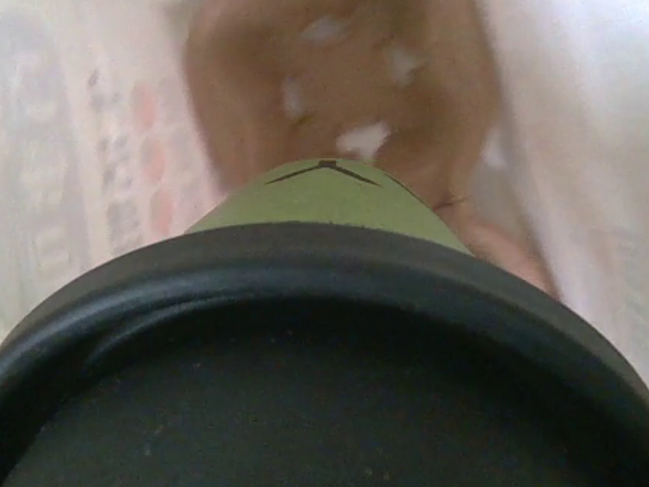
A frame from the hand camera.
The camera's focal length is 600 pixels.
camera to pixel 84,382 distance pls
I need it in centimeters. approx. 6.5 centimeters
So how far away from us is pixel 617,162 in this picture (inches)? approx. 10.9 inches
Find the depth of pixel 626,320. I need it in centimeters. approx. 28.8 centimeters
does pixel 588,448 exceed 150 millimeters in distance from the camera no
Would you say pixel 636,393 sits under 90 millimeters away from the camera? yes
